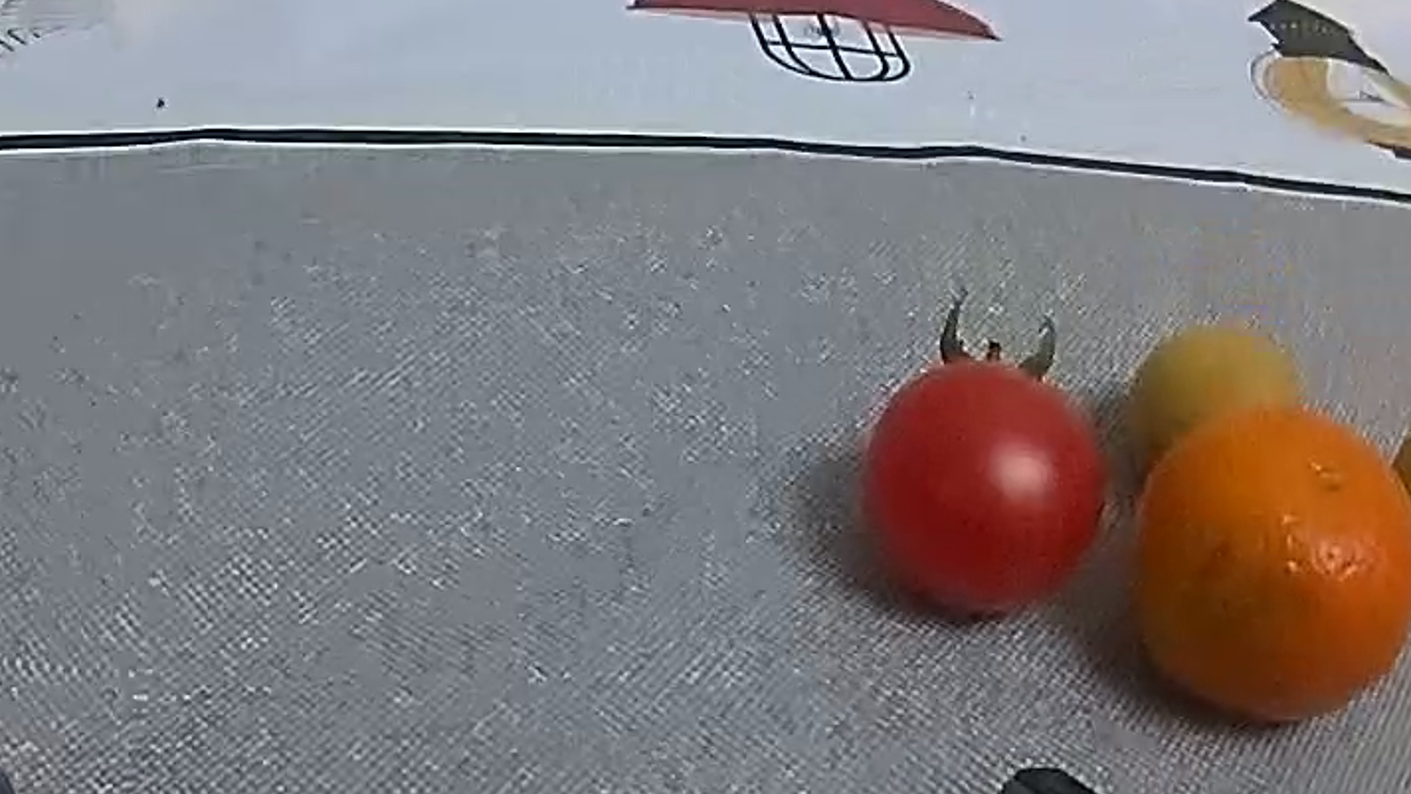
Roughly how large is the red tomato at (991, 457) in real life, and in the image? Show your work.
True size ≈ 3.3 cm
Endpoints: (942, 612), (1022, 361)
Size in the image = √((1022 − 942)² + (612 − 361)²) = 263 px
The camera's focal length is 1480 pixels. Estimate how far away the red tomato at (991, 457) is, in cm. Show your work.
Distance = focal length × true size ÷ size in the image = 1480 × 3.3 ÷ 263 = 18.6 cm
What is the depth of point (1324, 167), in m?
0.28
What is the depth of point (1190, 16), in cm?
32.7
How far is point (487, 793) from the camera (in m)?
0.15
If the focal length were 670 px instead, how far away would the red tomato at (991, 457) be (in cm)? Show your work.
Distance = focal length × true size ÷ size in the image = 670 × 3.3 ÷ 263 = 8.4 cm
